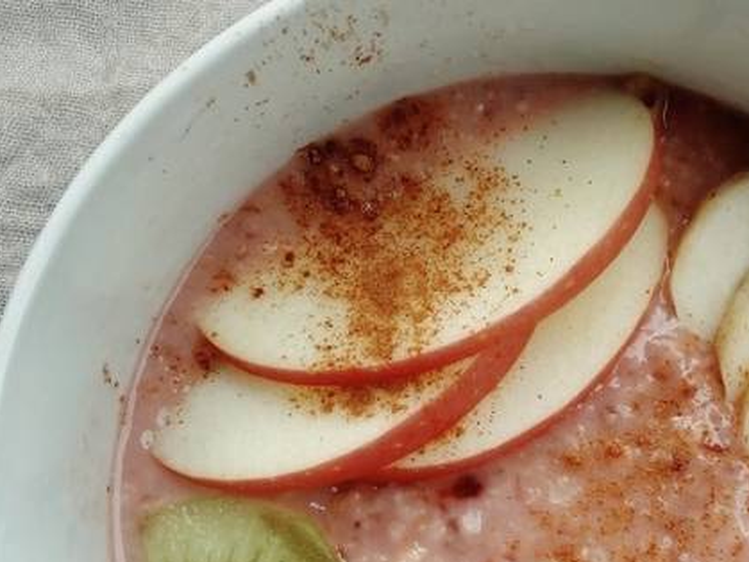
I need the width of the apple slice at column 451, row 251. Approximately 2.6 centimeters.
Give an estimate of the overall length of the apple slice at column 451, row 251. Probably 6.9 centimeters.
